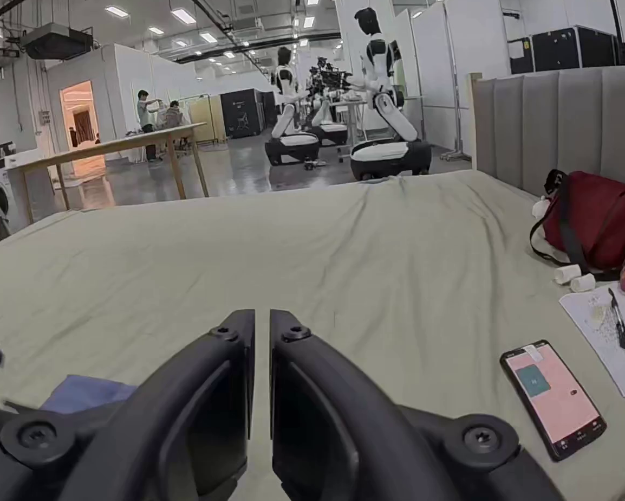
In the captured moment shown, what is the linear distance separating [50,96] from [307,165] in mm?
7437

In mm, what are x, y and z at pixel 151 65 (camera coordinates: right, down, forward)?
(-4277, -4865, 6364)

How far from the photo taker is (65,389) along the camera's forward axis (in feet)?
0.985

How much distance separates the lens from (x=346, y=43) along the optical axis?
16.521 feet

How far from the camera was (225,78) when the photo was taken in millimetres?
7060

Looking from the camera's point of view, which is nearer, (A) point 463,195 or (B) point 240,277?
(B) point 240,277

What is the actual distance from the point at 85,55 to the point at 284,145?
6.107m

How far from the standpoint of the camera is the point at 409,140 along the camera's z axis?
98.27 inches

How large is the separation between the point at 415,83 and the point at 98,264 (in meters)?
4.421

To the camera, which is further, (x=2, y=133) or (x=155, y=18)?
(x=155, y=18)

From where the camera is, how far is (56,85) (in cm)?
509.5

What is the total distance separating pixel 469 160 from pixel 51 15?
9672 millimetres

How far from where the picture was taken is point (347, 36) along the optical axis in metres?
4.947

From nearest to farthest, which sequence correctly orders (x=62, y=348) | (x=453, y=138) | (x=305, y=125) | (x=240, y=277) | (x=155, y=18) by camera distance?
(x=62, y=348)
(x=240, y=277)
(x=453, y=138)
(x=305, y=125)
(x=155, y=18)

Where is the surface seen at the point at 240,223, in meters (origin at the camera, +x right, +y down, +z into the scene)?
(-0.208, -0.075, 0.866)

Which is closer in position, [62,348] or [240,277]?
[62,348]

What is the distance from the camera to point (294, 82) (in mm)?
3469

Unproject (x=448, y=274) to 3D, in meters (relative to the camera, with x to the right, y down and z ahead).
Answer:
(0.242, 0.050, 0.525)

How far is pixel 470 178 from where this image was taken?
99.9 cm

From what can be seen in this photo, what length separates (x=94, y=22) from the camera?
538.3 centimetres

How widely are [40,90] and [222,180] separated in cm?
650.4

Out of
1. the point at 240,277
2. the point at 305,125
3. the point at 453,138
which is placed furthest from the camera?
the point at 305,125

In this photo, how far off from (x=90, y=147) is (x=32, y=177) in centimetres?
105.5
